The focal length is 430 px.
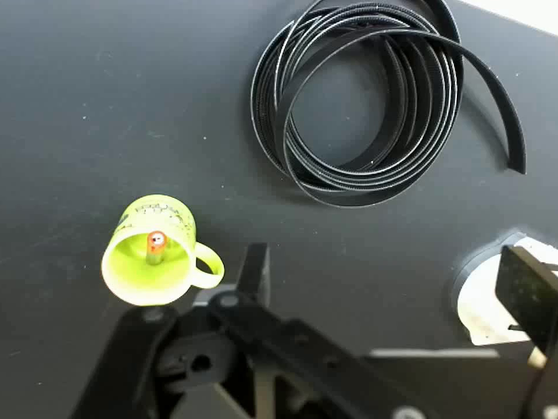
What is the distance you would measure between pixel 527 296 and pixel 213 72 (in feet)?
1.283

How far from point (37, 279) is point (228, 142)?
0.272 meters

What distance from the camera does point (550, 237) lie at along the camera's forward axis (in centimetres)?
61.6

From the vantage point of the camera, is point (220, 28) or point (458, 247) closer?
point (220, 28)

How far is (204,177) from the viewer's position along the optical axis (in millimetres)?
496

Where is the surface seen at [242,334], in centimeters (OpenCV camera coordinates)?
(-0.9, 2.9, 10.1)

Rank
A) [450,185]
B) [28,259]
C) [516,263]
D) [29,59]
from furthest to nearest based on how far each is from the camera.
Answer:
[450,185] → [28,259] → [29,59] → [516,263]

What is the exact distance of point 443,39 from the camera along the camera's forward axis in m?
0.419

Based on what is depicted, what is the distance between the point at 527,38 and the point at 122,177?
0.497 meters

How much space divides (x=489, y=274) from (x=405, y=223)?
5.94 inches

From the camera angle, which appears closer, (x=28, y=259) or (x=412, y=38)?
(x=412, y=38)

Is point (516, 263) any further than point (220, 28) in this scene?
No

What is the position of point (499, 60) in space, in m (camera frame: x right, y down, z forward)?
(0.263, -0.179, 0.496)

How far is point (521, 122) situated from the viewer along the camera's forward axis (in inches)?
20.98

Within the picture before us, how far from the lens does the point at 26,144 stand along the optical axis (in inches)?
17.80

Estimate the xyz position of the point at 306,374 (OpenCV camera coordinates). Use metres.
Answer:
(0.005, 0.032, 0.082)

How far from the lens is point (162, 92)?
1.484 ft

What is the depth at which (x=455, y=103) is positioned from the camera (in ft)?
1.498

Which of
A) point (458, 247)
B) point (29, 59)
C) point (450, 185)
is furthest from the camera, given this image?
point (458, 247)

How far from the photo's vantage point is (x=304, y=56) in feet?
1.461

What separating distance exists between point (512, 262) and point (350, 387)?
99mm

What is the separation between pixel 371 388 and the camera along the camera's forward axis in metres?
0.074

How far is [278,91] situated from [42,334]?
413 millimetres
